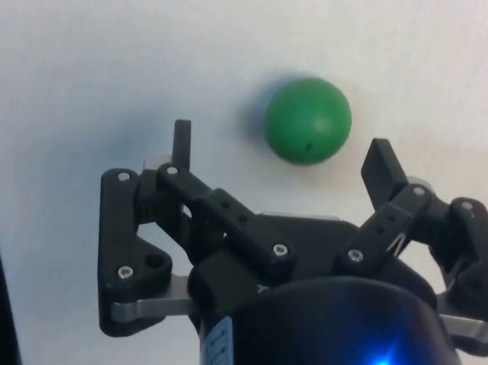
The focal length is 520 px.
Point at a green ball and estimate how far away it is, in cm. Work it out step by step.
Location: (309, 115)
Endpoints: (264, 120), (350, 120)
Size in the image = 350 - 264 = 86 px
Actual size ≈ 4.2 cm
Distance = focal length · actual size / size in the image = 520 · 4.2 / 86 = 25.4 cm
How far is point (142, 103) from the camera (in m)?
0.288
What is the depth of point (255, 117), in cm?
29.0
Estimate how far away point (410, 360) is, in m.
0.105
